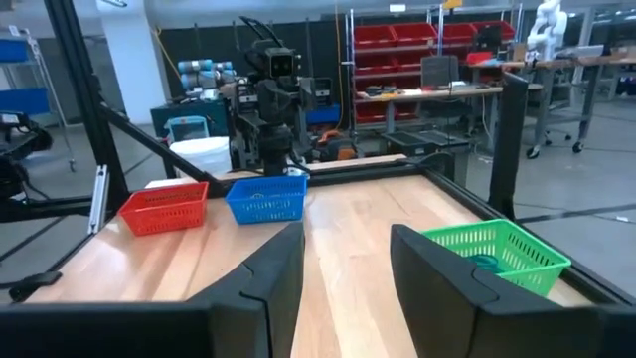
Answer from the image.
camera range to the red basket at (163,208)	58.9cm
pixel (573,86) ↔ the green basket at (497,253) distance	426.7cm
the blue basket at (267,199) camera depth	59.3cm
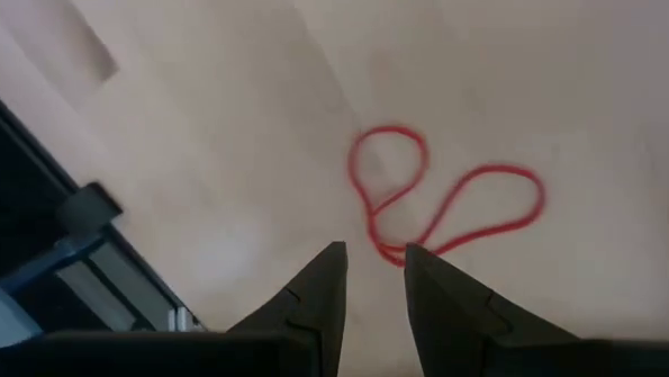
camera range to pixel (666,299)	15.2cm
pixel (264,33) ↔ pixel (511,288) distance	16.2cm
pixel (264,33) camera depth	15.2cm
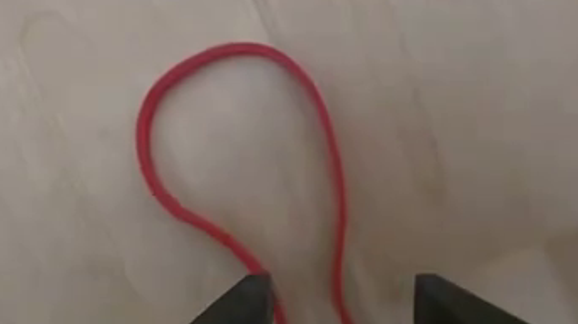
camera range to pixel (179,149)	11.3cm
pixel (195,56) ↔ pixel (179,149) distance	1.9cm
pixel (44,157) camera depth	11.4cm
